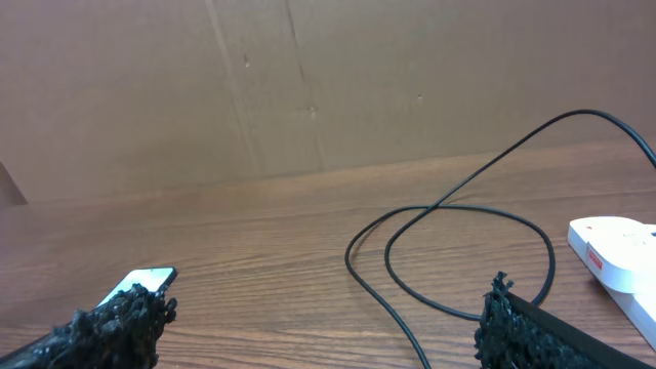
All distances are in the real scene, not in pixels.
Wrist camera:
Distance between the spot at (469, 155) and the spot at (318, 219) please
30.0 centimetres

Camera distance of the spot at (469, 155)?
58.7 centimetres

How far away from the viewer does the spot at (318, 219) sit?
49.9 centimetres

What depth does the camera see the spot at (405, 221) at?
44.7 centimetres

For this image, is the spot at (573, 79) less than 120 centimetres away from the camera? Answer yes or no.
yes

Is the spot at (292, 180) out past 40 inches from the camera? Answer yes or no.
no

